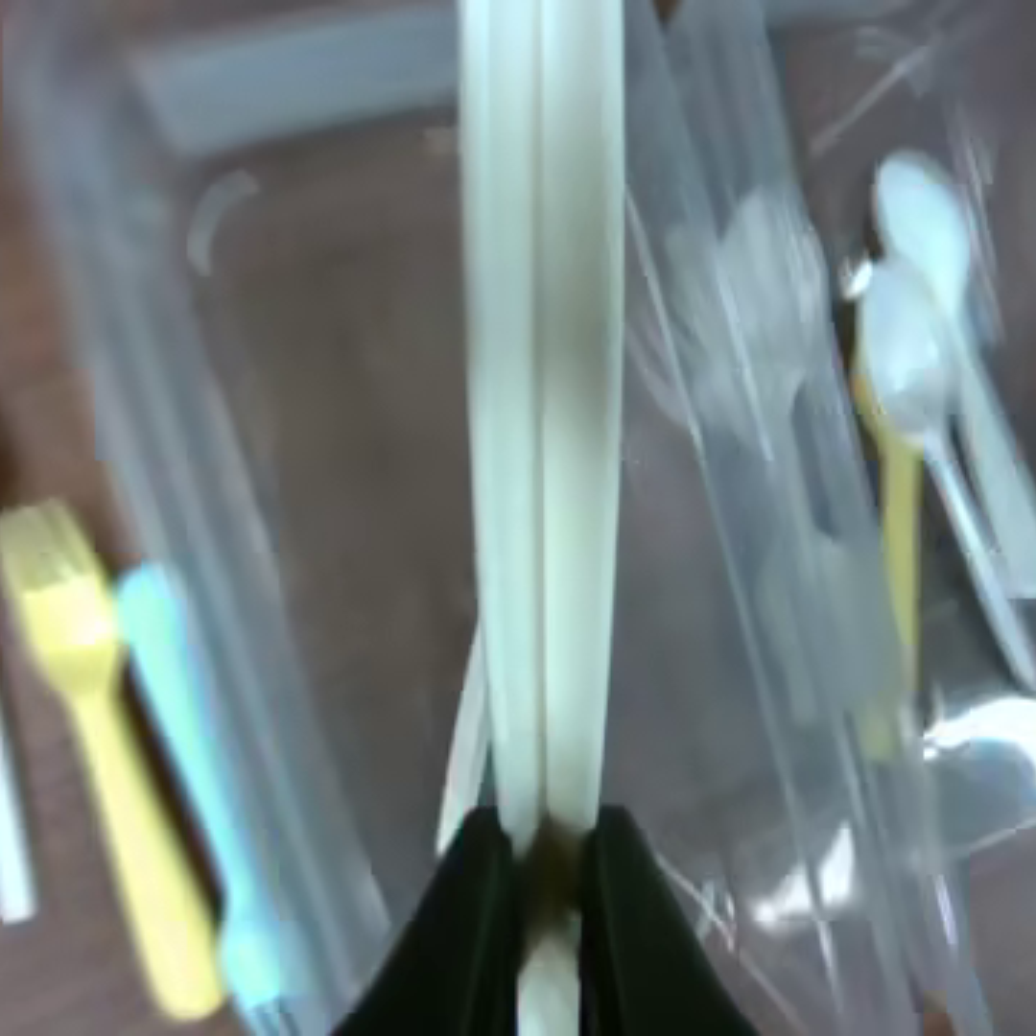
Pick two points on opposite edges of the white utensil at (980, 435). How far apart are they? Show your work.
Physical span ≈ 16.5 cm
Opposite edges: (905, 154), (1023, 596)
Span in the image = √((1023 − 905)² + (596 − 154)²) = 457 px
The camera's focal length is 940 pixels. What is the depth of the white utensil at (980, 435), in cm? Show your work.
Depth = focal length × physical span ÷ span in the image = 940 × 16.5 ÷ 457 = 33.9 cm
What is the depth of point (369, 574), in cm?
29.7
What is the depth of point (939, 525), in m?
0.335
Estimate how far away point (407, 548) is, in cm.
29.9
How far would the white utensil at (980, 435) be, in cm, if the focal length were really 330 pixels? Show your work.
Depth = focal length × physical span ÷ span in the image = 330 × 16.5 ÷ 457 = 11.9 cm
